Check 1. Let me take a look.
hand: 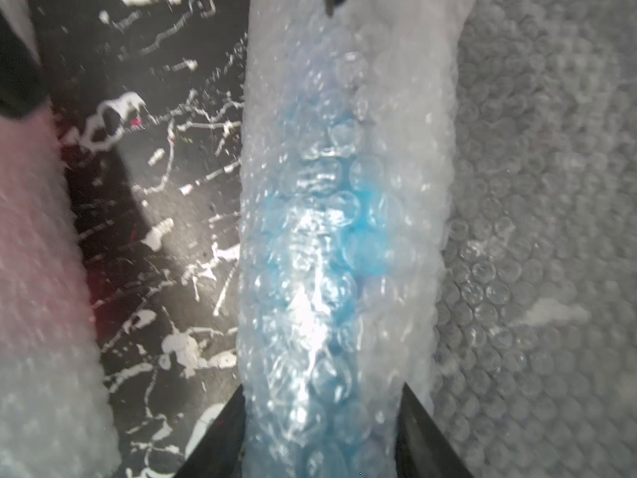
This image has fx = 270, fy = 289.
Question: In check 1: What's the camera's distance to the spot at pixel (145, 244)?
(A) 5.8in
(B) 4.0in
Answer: A

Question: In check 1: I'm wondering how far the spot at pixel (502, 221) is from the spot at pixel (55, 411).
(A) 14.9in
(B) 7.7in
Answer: B

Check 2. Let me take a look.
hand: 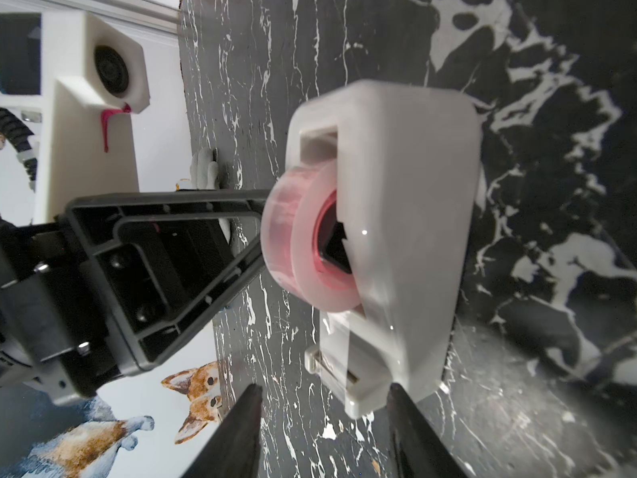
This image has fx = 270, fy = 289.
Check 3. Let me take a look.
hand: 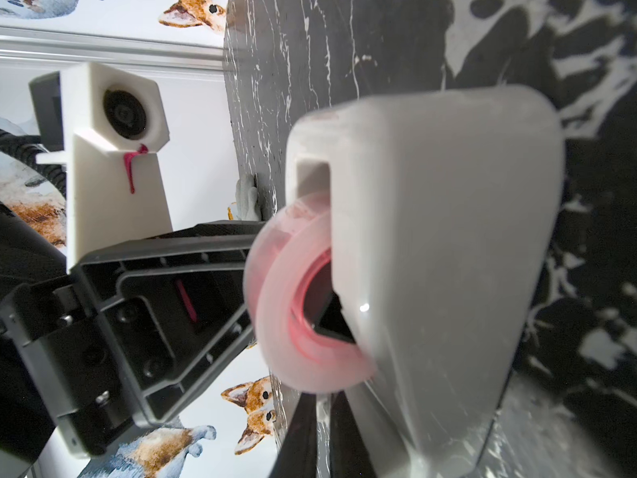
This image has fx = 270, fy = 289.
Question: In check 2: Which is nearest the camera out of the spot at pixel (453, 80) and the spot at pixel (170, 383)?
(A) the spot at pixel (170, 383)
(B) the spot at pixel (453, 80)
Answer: B

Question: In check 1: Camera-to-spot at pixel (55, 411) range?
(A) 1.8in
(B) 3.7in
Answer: B

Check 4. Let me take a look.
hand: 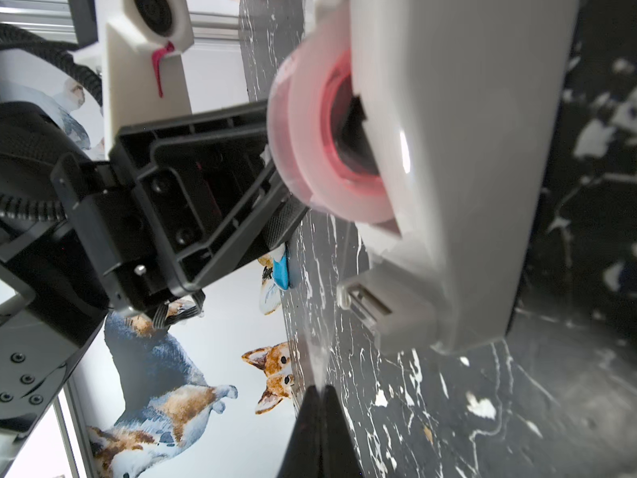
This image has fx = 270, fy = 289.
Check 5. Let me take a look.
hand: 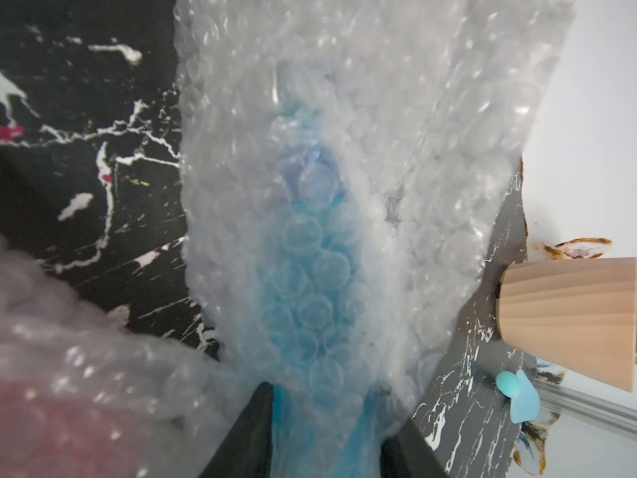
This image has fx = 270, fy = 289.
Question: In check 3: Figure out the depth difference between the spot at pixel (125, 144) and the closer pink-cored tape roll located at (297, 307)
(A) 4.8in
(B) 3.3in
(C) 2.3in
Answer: C

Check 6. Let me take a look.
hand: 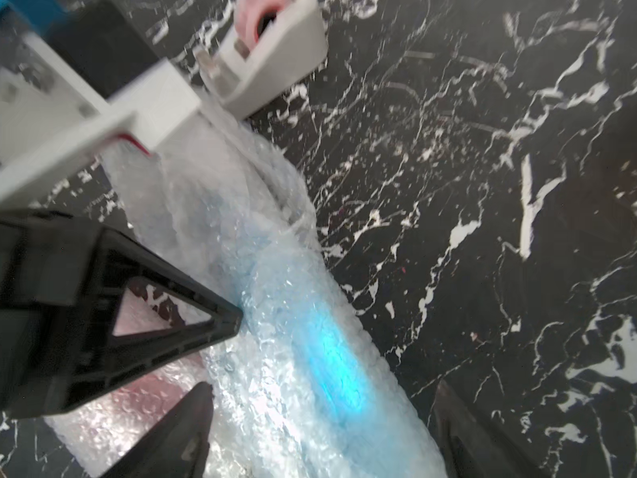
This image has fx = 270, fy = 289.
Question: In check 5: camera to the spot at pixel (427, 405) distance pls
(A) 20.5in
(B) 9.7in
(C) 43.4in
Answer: B

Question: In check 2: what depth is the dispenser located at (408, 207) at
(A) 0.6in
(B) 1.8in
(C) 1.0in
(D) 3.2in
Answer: D

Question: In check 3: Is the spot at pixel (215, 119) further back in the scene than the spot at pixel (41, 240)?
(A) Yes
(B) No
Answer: A

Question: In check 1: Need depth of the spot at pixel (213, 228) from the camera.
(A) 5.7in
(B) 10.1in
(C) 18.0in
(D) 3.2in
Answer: A

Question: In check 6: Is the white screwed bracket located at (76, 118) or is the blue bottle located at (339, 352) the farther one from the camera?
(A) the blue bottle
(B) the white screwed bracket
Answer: A

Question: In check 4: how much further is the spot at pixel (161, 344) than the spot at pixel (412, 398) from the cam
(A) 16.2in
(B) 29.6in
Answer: A

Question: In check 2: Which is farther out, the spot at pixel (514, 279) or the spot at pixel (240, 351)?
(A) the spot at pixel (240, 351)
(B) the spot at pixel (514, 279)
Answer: A

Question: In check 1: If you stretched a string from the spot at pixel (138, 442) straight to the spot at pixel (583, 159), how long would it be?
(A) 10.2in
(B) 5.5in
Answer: A

